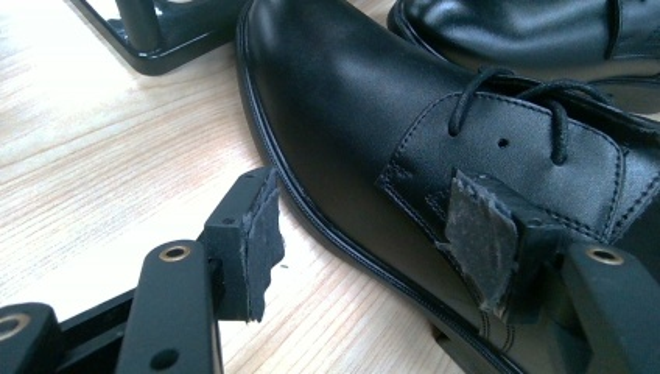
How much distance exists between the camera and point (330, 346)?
15.6 centimetres

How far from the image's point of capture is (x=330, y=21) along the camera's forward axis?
169 mm

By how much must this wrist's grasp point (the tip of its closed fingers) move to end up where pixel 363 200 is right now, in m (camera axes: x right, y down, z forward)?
(0.004, 0.004, 0.033)

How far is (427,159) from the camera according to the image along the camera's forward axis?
0.412ft

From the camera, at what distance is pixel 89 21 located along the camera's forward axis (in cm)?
19.6

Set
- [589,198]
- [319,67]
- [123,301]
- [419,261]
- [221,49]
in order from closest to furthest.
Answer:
[123,301]
[589,198]
[419,261]
[319,67]
[221,49]

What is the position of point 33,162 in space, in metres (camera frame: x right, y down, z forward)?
(-0.139, -0.011, 0.157)

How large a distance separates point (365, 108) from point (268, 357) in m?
0.12

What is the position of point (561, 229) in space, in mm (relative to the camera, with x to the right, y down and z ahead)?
(46, 9, 67)

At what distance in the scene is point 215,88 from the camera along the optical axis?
0.20m

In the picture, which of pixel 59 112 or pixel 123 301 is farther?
pixel 59 112

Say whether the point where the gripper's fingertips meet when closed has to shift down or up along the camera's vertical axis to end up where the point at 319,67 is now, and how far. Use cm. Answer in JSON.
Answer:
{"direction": "up", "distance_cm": 5.8}

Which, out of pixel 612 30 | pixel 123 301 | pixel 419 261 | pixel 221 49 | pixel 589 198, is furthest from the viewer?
pixel 612 30

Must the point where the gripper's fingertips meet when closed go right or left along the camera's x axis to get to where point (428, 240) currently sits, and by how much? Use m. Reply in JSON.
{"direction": "right", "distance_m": 0.027}

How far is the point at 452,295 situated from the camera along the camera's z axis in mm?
122

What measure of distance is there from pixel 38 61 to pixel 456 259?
0.23 meters

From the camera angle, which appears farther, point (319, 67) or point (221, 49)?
point (221, 49)

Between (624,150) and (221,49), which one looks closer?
(624,150)

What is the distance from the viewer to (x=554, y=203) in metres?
0.11

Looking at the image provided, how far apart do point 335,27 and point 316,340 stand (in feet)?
0.49

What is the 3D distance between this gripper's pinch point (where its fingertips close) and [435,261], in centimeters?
3.8

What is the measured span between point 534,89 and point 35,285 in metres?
0.21

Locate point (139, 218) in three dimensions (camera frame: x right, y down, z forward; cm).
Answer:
(-9.0, 1.5, 15.9)

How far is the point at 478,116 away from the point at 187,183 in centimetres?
13.7

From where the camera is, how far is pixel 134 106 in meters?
0.18

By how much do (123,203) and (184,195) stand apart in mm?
27

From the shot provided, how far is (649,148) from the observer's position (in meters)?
0.11
